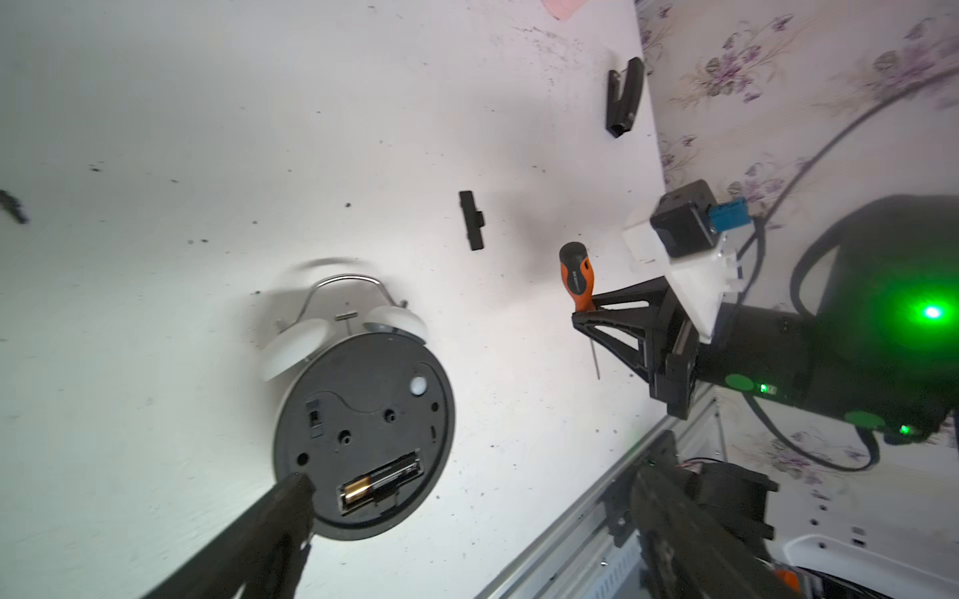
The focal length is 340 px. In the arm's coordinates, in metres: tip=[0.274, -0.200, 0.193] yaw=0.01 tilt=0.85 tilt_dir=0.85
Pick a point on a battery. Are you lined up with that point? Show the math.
Battery: pixel (378, 482)
Spot straight below the gripper: (339, 409)
Offset right in the picture ≈ 0.027 m
Offset up in the picture ≈ -0.045 m
Picture right, in the arm's axes = (cos(yaw), sin(yaw)) = (cos(0.01), sin(0.01)) = (1.000, 0.010)
Picture up, in the arm's axes = (-sin(yaw), cos(yaw)) = (-0.010, 1.000)
Move = offset right × picture right + offset up × picture up = 0.027 × (1.000, 0.010) + (-0.045) × (-0.010, 1.000) = (0.027, -0.045) m
Goal = tip + move = (0.274, -0.200) + (0.027, -0.045) = (0.301, -0.245) m
Length of the move = √(0.027² + (-0.045)²) = 0.052 m
Lined up (within 0.02 m)? 0.052 ≥ 0.02, so no
